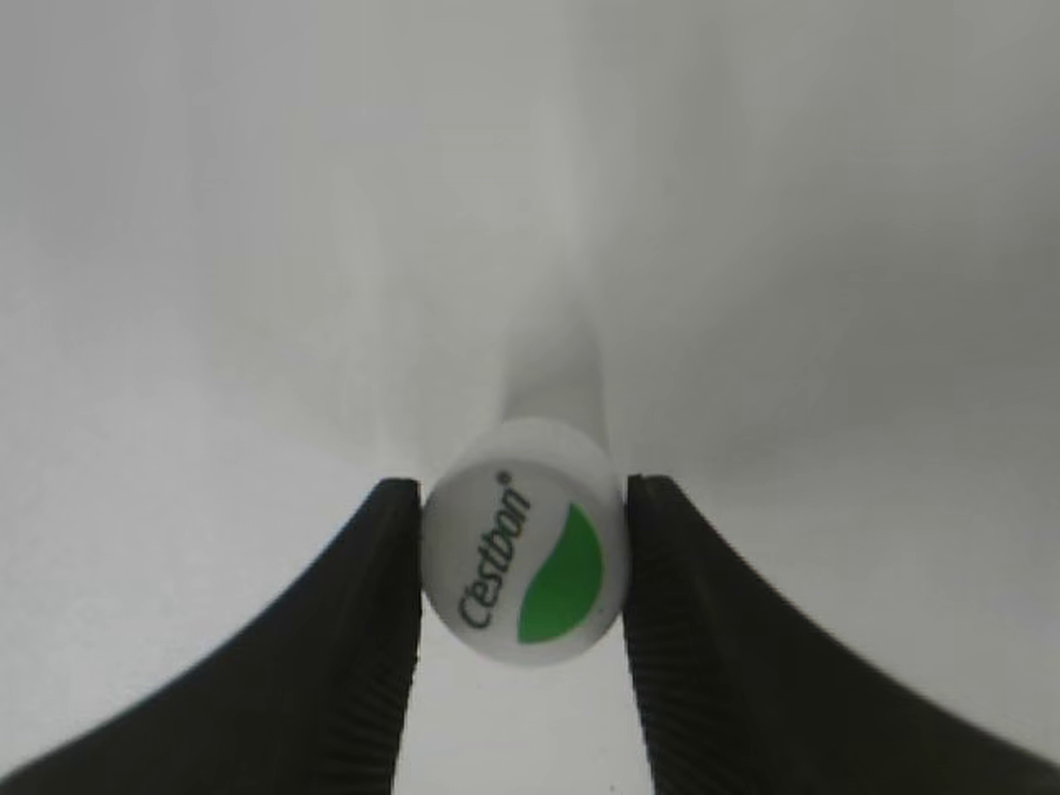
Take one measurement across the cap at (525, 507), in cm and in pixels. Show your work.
Actual size ≈ 3.5 cm
Edges: (525, 418), (525, 664)
Apparent size = 664 - 418 = 246 px
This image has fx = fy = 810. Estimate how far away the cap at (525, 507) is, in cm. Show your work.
Depth = focal length · actual size / apparent size = 810 · 3.5 / 246 = 11.5 cm
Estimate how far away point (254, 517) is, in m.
0.142
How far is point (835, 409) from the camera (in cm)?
12.8
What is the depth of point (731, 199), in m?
0.123
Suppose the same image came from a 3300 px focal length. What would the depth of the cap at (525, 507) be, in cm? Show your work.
Depth = focal length · actual size / apparent size = 3300 · 3.5 / 246 = 47.0 cm
